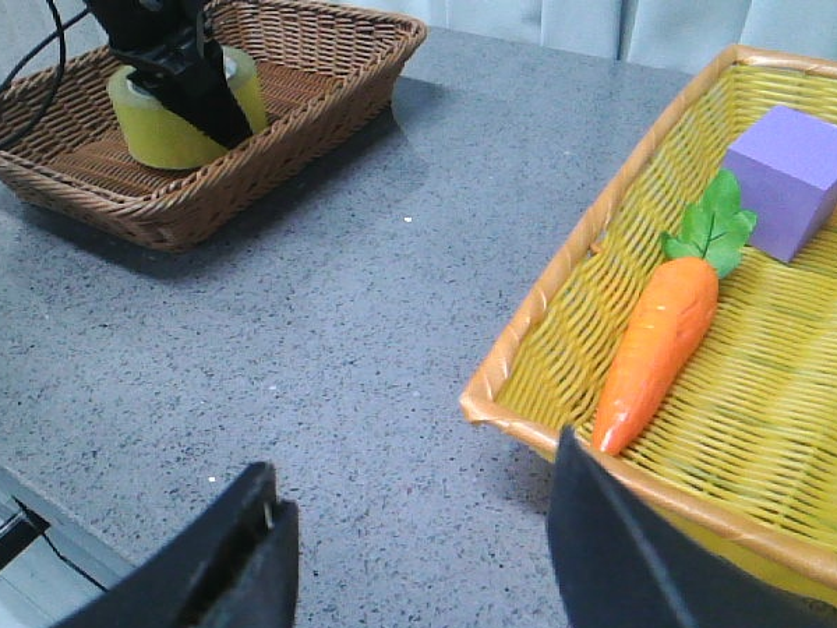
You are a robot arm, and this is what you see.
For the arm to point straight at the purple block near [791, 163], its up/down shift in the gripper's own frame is 1.5 centimetres up.
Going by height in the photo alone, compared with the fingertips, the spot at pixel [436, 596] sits lower.
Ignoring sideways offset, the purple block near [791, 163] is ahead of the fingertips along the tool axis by 30.6 centimetres.
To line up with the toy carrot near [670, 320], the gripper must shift right.
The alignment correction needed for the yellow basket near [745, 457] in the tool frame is 15.7 centimetres right and 10.5 centimetres down.
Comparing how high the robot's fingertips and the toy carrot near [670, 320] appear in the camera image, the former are lower.
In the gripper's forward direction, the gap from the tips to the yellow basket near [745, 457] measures 18.7 centimetres.
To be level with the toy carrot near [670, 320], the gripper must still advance 23.3 centimetres.
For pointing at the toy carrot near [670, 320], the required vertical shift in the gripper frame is down.
